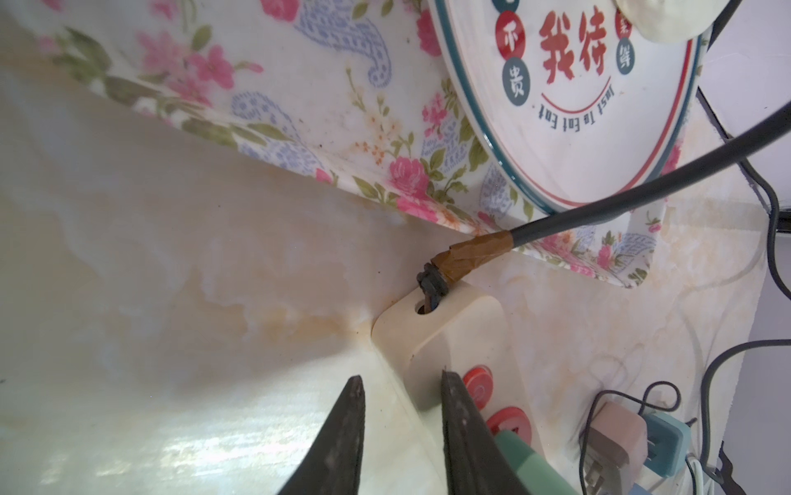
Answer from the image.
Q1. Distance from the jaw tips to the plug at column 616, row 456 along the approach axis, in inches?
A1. Approx. 1.9 in.

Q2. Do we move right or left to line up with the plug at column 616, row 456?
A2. From what I can see, right.

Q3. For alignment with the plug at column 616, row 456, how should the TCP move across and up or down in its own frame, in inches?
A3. It's 6.2 in right and 5.2 in down.

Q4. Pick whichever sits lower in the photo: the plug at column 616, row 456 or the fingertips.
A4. The plug at column 616, row 456 is lower in the photo.

